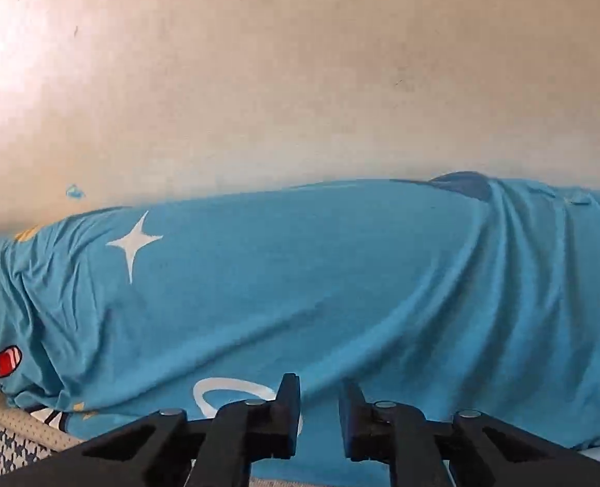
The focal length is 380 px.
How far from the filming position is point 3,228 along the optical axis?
39.8cm

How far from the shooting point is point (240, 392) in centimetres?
21.6

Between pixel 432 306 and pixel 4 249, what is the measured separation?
0.378 m

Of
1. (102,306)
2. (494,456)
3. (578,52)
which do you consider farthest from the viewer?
(102,306)

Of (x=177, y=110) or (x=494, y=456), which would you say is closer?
(x=494, y=456)

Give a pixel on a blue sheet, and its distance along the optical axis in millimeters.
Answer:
(315, 298), 191 millimeters

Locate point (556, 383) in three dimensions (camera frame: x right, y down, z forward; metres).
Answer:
(0.126, 0.065, 0.151)

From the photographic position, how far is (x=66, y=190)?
1.097ft

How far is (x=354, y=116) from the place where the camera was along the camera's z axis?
0.232m

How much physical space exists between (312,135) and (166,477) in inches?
8.64

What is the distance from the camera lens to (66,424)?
0.265 metres

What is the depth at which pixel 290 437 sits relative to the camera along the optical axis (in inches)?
3.28

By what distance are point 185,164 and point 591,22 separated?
11.71 inches

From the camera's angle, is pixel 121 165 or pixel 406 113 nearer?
pixel 406 113

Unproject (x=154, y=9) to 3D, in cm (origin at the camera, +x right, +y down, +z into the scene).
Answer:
(-10.7, -17.6, 23.4)

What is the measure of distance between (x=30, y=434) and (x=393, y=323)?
350 mm

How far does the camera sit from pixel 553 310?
14.8 centimetres

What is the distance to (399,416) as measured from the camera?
0.278ft
